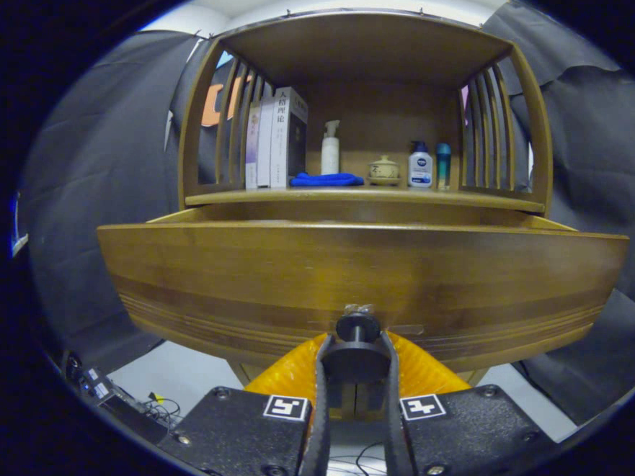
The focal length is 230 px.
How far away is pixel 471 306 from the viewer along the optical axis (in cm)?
11.9

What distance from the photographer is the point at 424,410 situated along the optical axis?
49 mm

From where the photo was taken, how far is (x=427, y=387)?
0.219ft

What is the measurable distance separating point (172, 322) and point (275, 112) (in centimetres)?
47.0

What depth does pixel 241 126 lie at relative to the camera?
1.447 ft

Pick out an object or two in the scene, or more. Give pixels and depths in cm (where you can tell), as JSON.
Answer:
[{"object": "spray bottle", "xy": [330, 147], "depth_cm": 53.0}, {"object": "folded blue cloth", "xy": [326, 180], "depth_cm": 45.8}, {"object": "slim teal bottle", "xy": [443, 165], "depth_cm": 51.0}, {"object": "small lidded pot", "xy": [384, 170], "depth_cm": 49.7}, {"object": "countertop", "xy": [360, 195], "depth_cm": 25.4}, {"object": "drawer knob", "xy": [357, 327]}]

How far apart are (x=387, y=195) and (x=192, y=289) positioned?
0.22 metres

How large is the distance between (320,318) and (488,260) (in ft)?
0.37

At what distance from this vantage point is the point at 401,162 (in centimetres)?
55.2

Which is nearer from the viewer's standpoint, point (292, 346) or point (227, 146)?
point (292, 346)

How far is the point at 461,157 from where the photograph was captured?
0.49 meters

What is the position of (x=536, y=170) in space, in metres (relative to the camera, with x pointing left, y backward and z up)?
(-0.304, -0.203, 0.119)

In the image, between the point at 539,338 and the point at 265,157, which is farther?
the point at 265,157

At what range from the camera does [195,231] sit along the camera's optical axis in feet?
0.47

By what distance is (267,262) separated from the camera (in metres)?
0.14

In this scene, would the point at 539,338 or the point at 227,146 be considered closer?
the point at 539,338

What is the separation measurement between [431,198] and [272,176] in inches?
13.20

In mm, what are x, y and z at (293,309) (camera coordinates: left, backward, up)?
(17, -142, -52)
